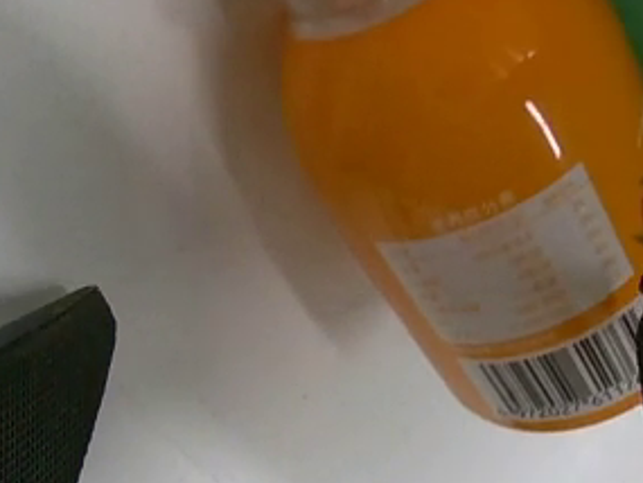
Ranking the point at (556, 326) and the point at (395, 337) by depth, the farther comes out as the point at (395, 337).
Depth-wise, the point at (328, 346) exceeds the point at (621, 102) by 6.6 cm.
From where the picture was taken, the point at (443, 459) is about 26.3 cm away.
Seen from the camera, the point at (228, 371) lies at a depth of 18.6 cm.
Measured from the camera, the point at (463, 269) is 14.5 cm away.
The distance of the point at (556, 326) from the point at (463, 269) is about 2.0 cm.
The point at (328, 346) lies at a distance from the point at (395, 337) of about 2.4 cm.
